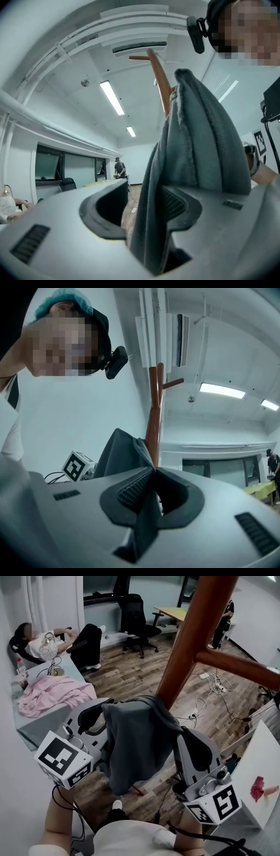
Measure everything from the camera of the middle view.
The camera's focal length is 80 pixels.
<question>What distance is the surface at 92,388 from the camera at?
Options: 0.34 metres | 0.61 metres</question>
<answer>0.61 metres</answer>
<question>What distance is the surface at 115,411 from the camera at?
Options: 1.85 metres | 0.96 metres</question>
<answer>0.96 metres</answer>
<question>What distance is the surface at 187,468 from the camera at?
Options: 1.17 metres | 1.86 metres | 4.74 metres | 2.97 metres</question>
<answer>1.86 metres</answer>
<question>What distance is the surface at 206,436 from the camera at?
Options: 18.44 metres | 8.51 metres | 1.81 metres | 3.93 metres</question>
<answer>1.81 metres</answer>
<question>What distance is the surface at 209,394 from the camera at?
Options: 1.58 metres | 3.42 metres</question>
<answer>1.58 metres</answer>
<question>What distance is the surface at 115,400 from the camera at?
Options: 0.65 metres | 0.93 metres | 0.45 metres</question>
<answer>0.93 metres</answer>
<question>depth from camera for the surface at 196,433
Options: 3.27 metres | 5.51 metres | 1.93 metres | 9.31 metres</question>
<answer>1.93 metres</answer>
